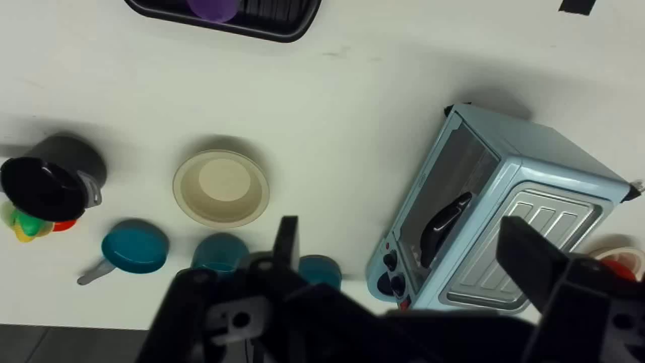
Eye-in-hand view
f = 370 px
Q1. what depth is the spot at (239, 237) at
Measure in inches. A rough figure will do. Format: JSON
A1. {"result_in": 29}

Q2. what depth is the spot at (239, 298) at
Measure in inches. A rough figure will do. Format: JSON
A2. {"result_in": 4}

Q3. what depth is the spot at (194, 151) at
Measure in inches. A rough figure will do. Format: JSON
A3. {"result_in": 24}

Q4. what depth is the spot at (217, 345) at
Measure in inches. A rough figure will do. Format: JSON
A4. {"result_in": 4}

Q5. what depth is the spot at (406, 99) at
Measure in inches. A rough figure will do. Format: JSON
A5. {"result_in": 23}

